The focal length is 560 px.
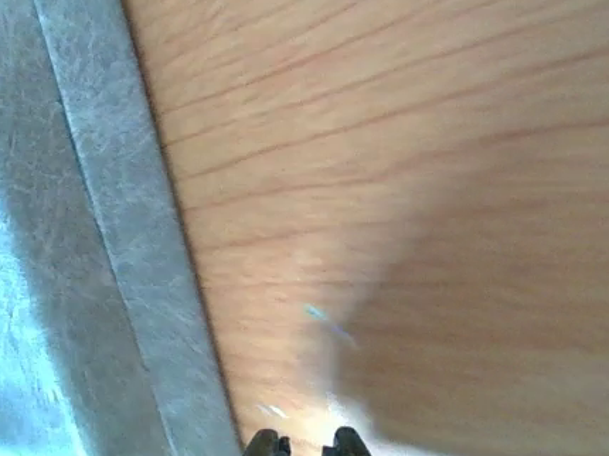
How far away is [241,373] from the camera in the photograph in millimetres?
113

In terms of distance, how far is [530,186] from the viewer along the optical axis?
0.068 m

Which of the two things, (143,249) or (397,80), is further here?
(143,249)

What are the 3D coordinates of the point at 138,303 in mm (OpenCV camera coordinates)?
(-29, 13, 97)

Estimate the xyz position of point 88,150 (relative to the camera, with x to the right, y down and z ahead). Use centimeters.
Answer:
(-3.5, -1.2, 9.0)

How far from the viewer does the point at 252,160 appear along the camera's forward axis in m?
0.093

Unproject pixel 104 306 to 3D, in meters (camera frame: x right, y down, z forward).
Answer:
(-0.034, 0.013, 0.092)

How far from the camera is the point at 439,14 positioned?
6.8 centimetres

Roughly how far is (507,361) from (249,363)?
52 millimetres

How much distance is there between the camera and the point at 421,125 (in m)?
0.074

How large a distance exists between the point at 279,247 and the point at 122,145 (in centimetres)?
3.2

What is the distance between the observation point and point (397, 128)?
0.076 m

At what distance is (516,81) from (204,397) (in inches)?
3.17

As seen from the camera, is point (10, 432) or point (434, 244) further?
point (10, 432)

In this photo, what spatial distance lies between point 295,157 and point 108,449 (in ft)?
0.193

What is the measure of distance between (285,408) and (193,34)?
0.071 metres

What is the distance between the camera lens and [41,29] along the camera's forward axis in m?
0.084

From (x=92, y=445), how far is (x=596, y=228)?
0.083m

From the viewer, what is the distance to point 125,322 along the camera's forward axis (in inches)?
3.73

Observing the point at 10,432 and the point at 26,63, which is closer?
the point at 26,63

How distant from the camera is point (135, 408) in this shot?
9.6 centimetres
